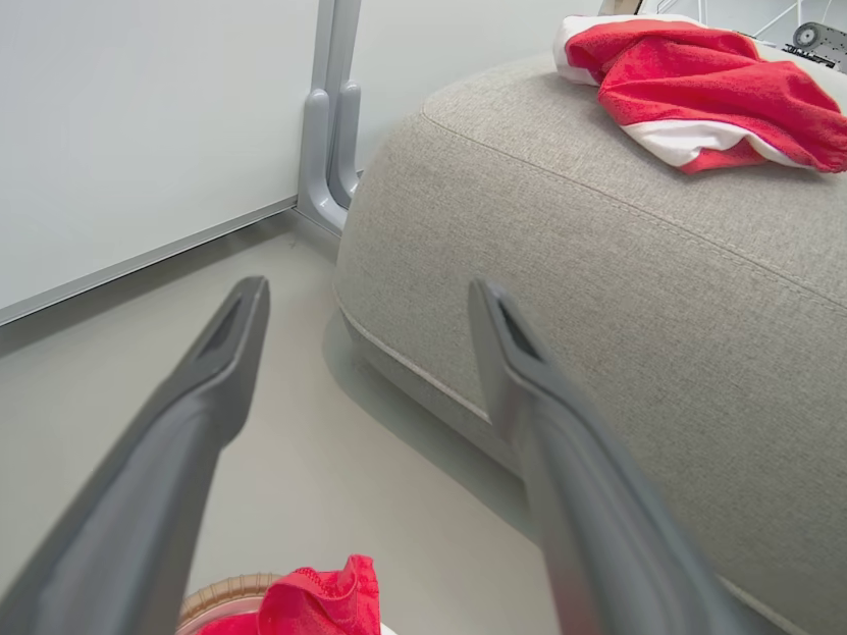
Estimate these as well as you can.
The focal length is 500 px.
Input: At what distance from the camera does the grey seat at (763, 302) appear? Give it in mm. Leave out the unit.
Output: 292
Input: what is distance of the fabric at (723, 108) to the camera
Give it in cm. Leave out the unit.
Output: 33.0
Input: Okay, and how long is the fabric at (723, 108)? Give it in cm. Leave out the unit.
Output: 22.2
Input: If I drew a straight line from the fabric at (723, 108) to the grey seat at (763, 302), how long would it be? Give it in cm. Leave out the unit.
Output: 13.4
